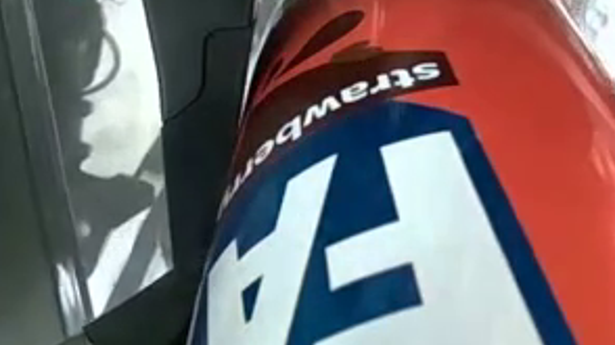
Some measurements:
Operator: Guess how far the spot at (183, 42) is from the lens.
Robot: 0.101 meters
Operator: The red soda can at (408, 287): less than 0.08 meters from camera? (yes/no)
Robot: yes
